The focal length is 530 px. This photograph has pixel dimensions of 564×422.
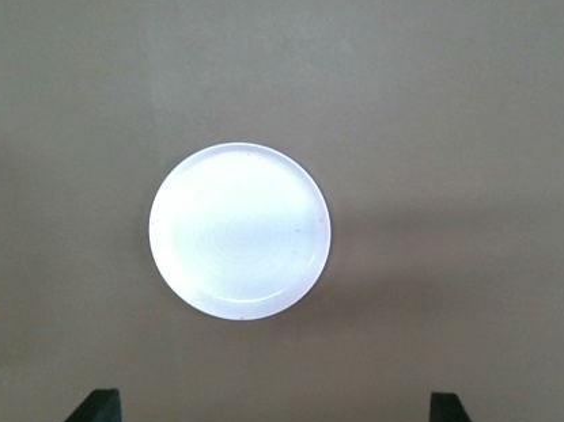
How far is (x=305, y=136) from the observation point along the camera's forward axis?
1.764 feet

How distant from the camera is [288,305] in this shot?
54.9 cm

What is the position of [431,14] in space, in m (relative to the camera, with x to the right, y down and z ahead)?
(0.148, -0.195, 0.512)

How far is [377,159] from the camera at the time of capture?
1.764ft

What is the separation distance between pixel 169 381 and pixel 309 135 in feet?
1.021

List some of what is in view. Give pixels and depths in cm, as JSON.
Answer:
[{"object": "pink plate", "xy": [238, 232], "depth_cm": 55.5}]

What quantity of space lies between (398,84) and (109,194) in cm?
31.8

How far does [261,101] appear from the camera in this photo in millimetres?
535

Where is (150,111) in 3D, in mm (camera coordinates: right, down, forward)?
(-133, -100, 542)

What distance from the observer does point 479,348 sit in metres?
0.563

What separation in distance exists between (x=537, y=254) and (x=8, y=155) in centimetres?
56.3

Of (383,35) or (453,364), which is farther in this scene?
(453,364)

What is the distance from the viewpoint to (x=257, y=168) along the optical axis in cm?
54.3

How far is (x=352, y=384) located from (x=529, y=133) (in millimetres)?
329

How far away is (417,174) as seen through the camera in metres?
0.538

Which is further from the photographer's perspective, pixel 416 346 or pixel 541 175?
pixel 416 346

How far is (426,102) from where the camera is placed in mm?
526
